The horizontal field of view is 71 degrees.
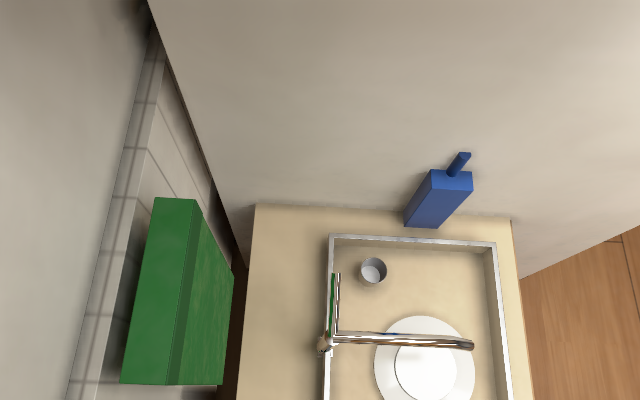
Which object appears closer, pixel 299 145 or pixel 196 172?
pixel 299 145

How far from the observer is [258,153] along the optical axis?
1.025 meters

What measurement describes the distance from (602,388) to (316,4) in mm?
2209

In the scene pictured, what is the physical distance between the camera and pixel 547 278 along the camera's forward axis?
7.252 ft

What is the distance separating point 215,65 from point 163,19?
0.113 m

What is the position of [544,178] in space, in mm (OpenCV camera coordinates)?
(541, -52, 1086)

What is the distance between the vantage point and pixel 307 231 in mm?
1279

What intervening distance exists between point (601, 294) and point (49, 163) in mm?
2426

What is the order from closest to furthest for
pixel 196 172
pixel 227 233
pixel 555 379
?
pixel 196 172, pixel 227 233, pixel 555 379

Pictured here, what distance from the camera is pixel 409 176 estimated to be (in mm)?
1105

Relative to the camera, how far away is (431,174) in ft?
3.468

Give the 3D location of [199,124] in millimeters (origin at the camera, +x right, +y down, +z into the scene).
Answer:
(-246, -154, 919)

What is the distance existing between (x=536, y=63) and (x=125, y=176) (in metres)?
0.679

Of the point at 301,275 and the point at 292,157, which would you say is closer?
the point at 292,157

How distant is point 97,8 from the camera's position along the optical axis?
0.629 m

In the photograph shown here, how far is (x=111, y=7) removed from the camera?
2.207 ft

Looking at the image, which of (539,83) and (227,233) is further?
(227,233)

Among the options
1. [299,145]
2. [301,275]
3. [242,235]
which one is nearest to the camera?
[299,145]

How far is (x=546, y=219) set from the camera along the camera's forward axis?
1.339 m

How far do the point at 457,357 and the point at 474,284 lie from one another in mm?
208

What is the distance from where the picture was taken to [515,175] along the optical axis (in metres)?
1.077

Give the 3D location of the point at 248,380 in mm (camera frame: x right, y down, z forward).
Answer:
(-178, 449, 1122)

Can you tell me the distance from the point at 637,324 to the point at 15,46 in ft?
8.534
